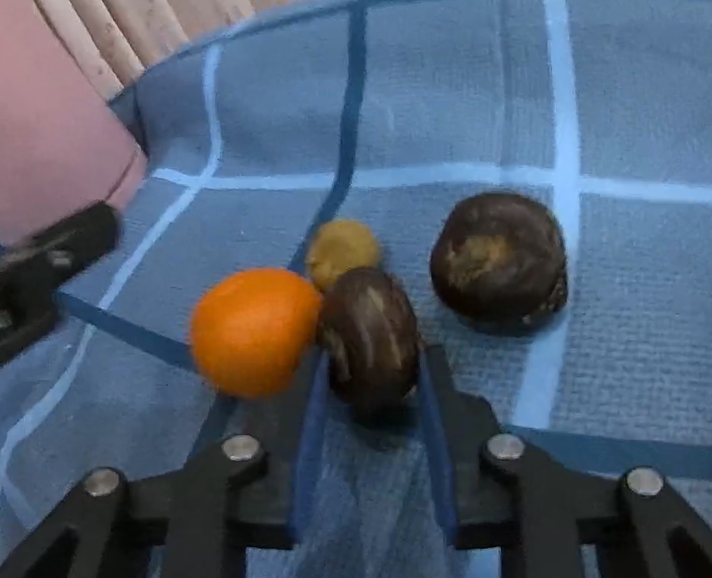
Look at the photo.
What's the depth of the spot at column 637, row 239 in this frame (centimetres)? No need to be exact. Say it as you would aloud.
=> Fourteen centimetres
How far is the spot at column 319, row 183 located from the spot at column 430, row 536 (centimetres)? No need to be exact. Say it as you would aloud.
=> Seventeen centimetres
The spot at column 430, row 536 is how far from the camera (centimetres)? No need to be exact. Say it as you would aloud.
=> Eleven centimetres
The spot at column 319, row 183 vs the spot at column 667, row 384: how much deeper into the scene is the first (centimetres)? No need to be exact. Say it as you would aloud.
=> Eleven centimetres
Which one's further back, the spot at column 103, row 1 or the spot at column 325, row 455?
=> The spot at column 103, row 1
So how far away from us is the spot at column 483, row 199 in this picture (centimetres)? No need to be exact. Say it as you would aloud.
=> Fourteen centimetres
Between the spot at column 637, row 239 and the spot at column 325, row 455, what's the distance (centimetres)? No need to be exact. Say it as you would aloud.
=> Thirteen centimetres
